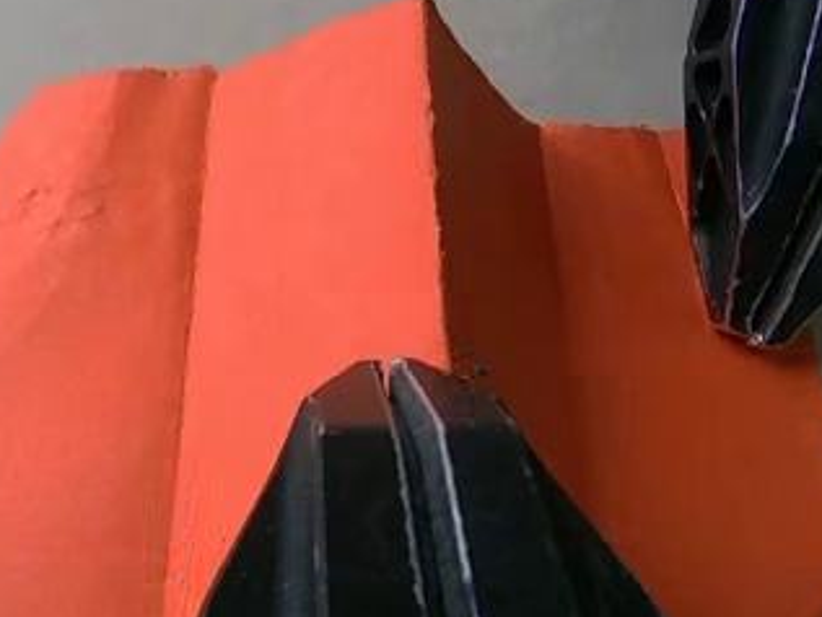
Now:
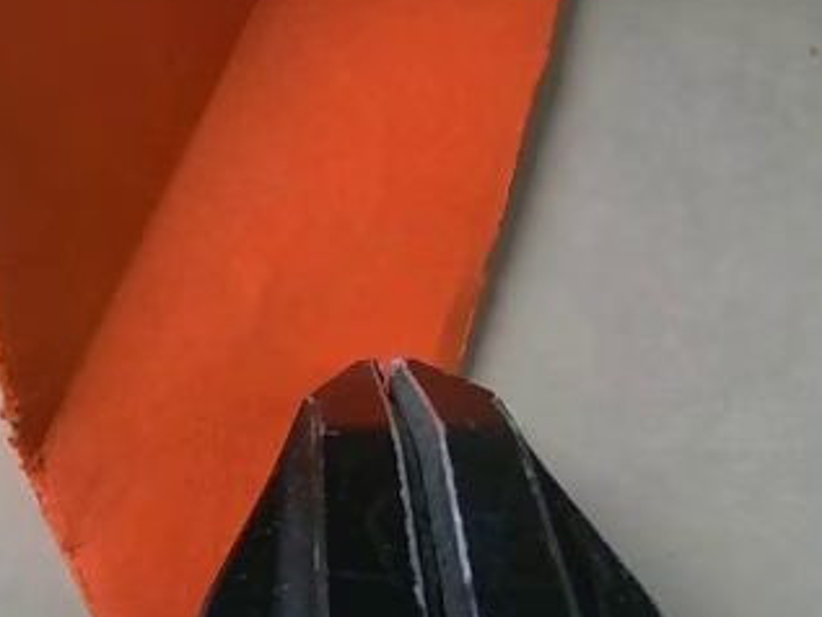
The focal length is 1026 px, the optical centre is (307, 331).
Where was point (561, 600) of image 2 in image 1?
on the gripper
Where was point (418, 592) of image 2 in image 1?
on the gripper
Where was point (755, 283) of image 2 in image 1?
out of view
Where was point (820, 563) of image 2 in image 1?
out of view
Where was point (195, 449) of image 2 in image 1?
out of view
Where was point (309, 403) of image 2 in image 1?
on the gripper
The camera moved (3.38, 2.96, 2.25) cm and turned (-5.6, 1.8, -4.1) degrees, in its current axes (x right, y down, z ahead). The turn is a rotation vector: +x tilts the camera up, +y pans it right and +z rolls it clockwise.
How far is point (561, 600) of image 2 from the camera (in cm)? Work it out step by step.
In image 1: it moves with the camera, so can't triangulate
Depth ≈ 6.4 cm
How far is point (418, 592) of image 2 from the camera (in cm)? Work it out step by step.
In image 1: it moves with the camera, so can't triangulate
Depth ≈ 6.4 cm
